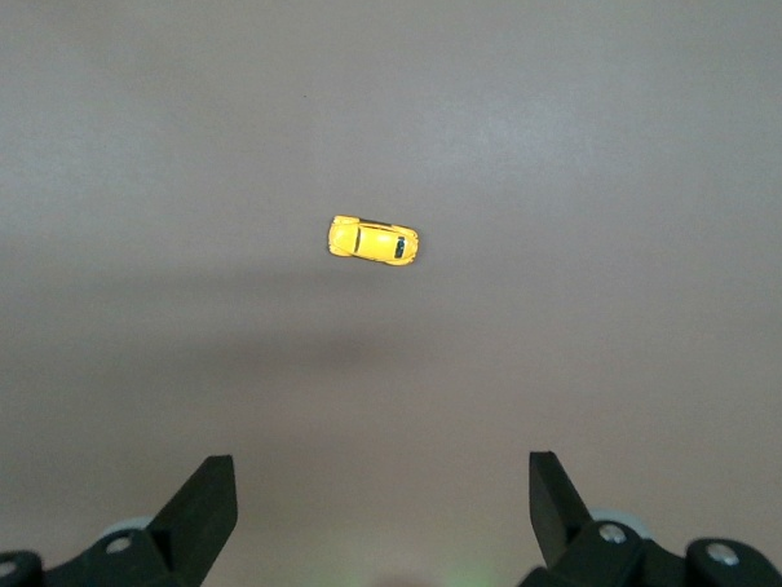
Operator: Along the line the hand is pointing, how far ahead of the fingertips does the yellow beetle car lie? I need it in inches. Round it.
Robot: roughly 17 inches
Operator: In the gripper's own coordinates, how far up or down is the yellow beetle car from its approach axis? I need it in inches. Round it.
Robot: up by 2 inches
